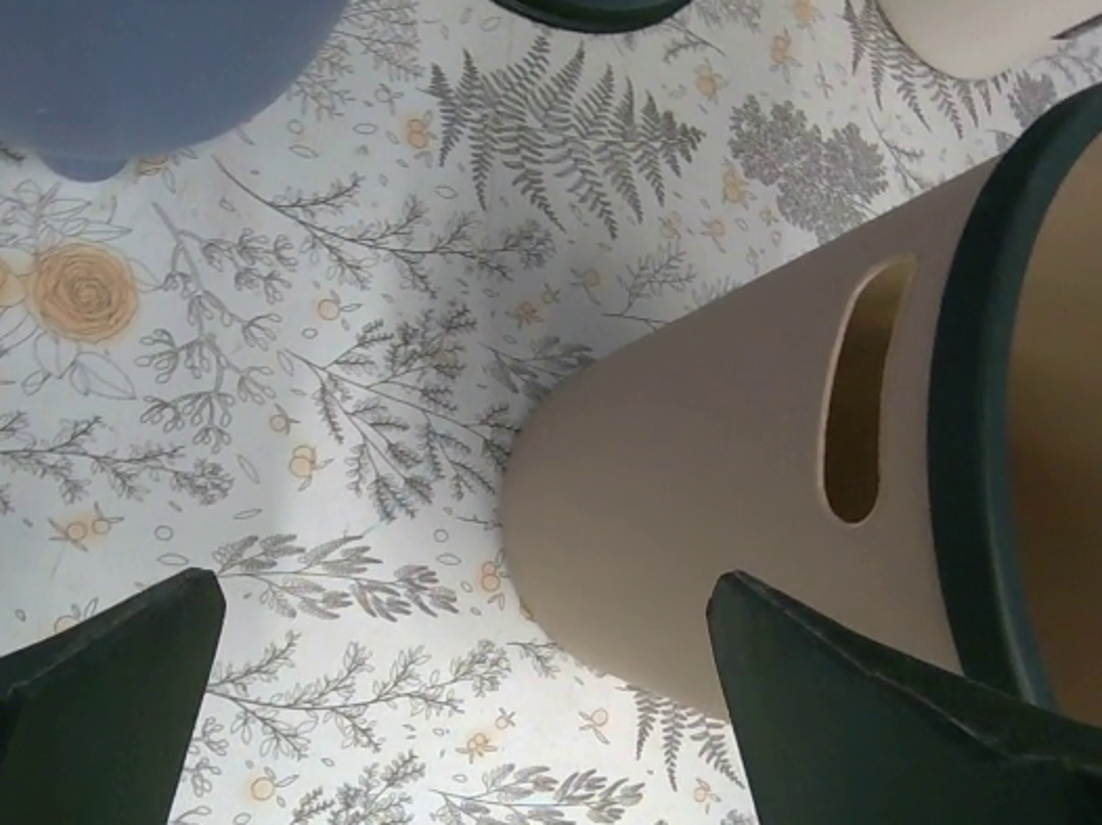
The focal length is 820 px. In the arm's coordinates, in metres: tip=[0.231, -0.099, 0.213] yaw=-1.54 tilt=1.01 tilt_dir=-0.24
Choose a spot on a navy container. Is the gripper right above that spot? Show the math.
Navy container: at (89, 68)
Going straight down, the gripper lands at: (272, 568)
Gap right in the picture ≈ -0.072 m
Gap up in the picture ≈ 0.141 m
Picture right, in the arm's axes = (cos(yaw), sin(yaw)) = (cos(-1.54), sin(-1.54)) = (0.031, -1.000)
Picture up, in the arm's axes = (-sin(yaw), cos(yaw)) = (1.000, 0.031)
Move = gap right × picture right + gap up × picture up = -0.072 × (0.031, -1.000) + 0.141 × (1.000, 0.031) = (0.139, 0.076) m
New position = tip + move = (0.231, -0.099) + (0.139, 0.076) = (0.370, -0.023) m
Length of the move = √(0.139² + 0.076²) = 0.158 m
Lined up (within 0.02 m)? 0.158 ≥ 0.02, so no
